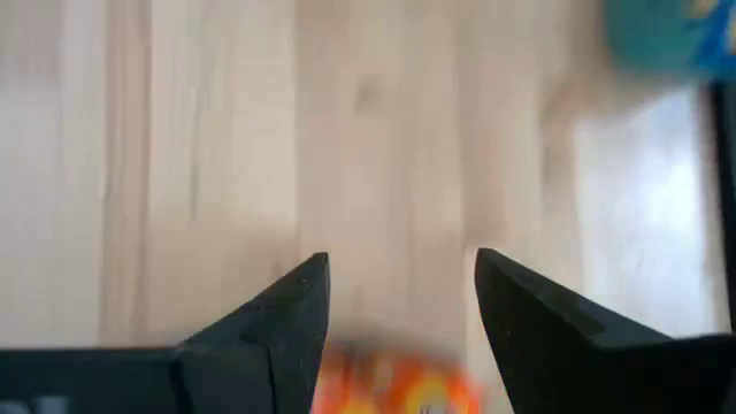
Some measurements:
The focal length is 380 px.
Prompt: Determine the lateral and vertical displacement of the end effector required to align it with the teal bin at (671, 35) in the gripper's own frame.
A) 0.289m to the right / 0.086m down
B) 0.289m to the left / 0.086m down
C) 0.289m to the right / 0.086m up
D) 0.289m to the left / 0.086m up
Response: C

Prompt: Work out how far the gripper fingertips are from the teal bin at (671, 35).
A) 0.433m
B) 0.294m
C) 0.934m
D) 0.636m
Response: A

